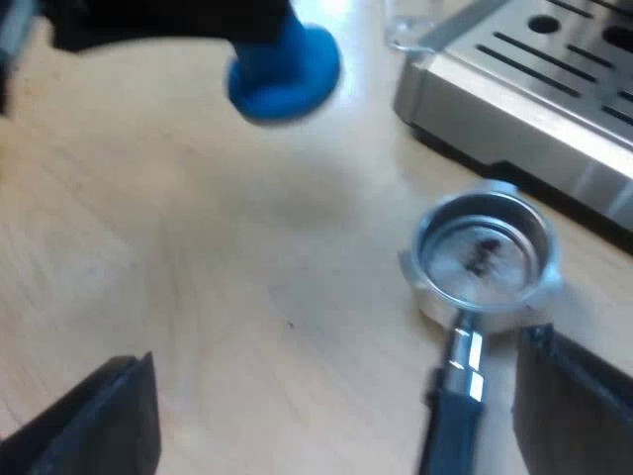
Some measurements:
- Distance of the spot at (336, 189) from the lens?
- Around 36 cm
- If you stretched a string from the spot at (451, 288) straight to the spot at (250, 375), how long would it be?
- Around 11 cm
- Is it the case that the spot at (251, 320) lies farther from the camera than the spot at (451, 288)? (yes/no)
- Yes
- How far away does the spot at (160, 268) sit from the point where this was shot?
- Around 34 cm
